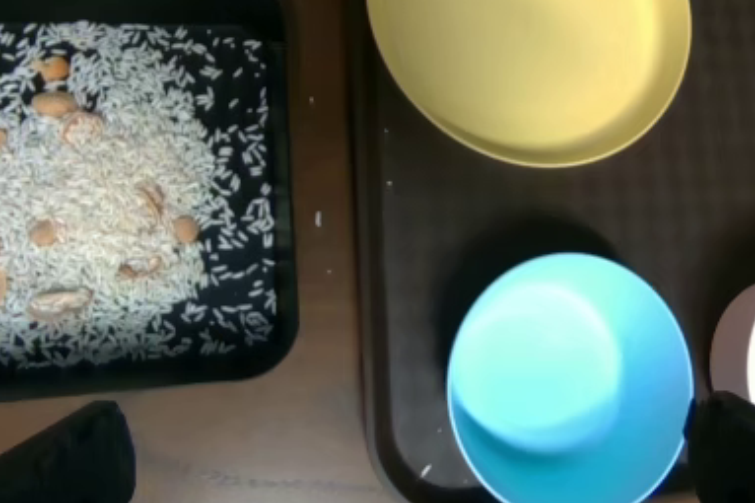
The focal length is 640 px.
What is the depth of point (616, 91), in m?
0.362
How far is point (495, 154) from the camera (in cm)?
33.1
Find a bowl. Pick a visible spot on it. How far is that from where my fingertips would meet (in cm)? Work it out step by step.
Where the fingertips would meet: pixel (398, 430), depth ≈ 9.5 cm
Bowl: pixel (568, 361), depth ≈ 32.7 cm
Forward = object depth - fingertip depth = 32.7 - 9.5 = 23.2 cm
Right of the fingertips ≈ 8.4 cm
Down from the fingertips ≈ 4.7 cm
Straight-line distance = sqrt(forward^2 + right^2 + down^2) = sqrt(23.2^2 + 8.4^2 + 4.7^2) = 25.1 cm
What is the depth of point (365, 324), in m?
0.319
